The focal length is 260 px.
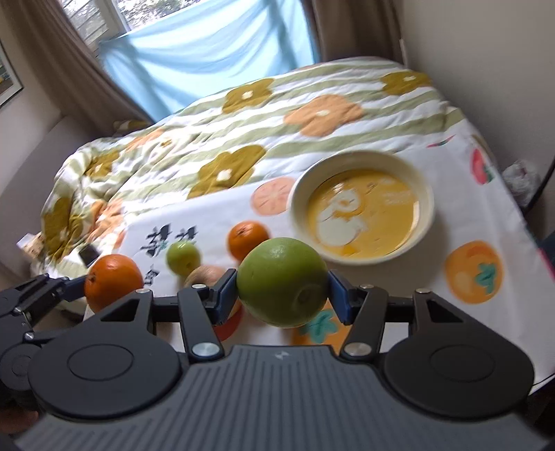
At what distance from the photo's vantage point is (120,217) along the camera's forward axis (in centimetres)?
90.0

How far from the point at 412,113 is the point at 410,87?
188 mm

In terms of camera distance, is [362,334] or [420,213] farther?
[420,213]

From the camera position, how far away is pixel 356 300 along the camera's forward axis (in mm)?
98

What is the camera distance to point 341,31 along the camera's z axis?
1141mm

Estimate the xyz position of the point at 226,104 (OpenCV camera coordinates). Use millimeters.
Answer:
(-266, -545, 1178)

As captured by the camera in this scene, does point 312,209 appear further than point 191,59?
No

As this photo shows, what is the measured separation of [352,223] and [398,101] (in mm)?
705

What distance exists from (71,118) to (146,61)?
2.196 feet

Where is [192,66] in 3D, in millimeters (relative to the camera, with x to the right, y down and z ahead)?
(-559, -941, 1376)

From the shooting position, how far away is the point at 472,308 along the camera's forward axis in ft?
0.736

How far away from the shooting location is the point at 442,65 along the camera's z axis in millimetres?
856

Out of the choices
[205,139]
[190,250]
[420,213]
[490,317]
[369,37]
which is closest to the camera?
[490,317]

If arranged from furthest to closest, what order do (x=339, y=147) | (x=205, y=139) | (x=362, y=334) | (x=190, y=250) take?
(x=205, y=139) > (x=339, y=147) > (x=190, y=250) > (x=362, y=334)

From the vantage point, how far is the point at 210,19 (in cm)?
117.1

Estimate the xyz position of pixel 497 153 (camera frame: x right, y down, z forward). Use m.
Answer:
(0.830, -0.233, 0.708)

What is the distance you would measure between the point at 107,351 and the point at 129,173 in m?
1.236

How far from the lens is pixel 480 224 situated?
0.920 feet

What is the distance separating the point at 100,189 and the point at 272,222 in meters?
1.035

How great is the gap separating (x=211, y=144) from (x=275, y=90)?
15.84 inches

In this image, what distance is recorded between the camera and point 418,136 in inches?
26.32

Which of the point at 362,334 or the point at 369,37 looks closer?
the point at 362,334

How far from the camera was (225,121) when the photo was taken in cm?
107.8
